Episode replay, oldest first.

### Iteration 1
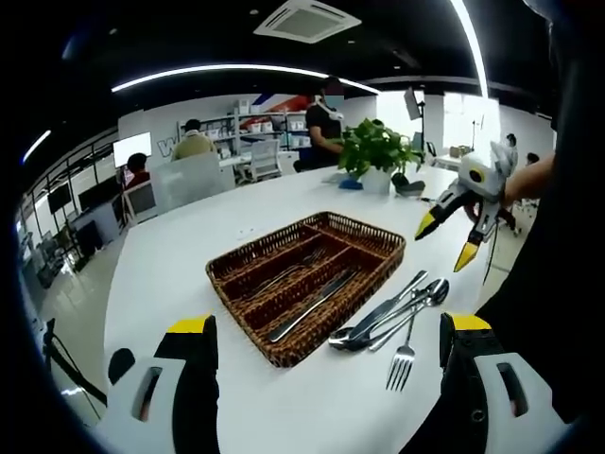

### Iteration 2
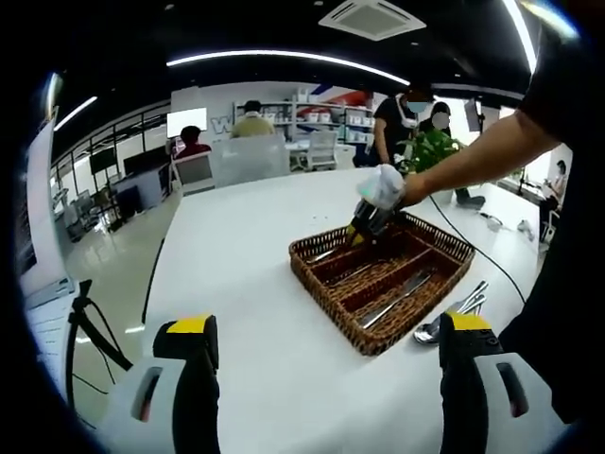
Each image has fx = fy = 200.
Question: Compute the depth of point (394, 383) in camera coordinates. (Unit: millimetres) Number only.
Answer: 186

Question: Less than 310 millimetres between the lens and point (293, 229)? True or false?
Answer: False.

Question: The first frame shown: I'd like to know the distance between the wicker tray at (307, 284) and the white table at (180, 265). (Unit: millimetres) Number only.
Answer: 354

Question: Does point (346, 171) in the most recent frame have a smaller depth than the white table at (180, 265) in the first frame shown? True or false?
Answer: False.

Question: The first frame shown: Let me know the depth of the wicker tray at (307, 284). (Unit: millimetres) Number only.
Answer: 330

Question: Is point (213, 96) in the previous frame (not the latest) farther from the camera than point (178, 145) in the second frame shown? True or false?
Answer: True.

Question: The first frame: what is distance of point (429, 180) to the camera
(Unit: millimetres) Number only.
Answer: 1139

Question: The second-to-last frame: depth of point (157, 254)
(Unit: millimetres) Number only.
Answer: 457

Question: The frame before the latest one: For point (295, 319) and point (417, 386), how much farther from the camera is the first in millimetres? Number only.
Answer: 115

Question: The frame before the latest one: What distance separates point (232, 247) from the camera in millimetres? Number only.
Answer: 494

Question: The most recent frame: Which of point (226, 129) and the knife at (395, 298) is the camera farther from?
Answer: point (226, 129)

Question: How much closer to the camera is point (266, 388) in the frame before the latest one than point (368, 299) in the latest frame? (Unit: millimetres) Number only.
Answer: 118

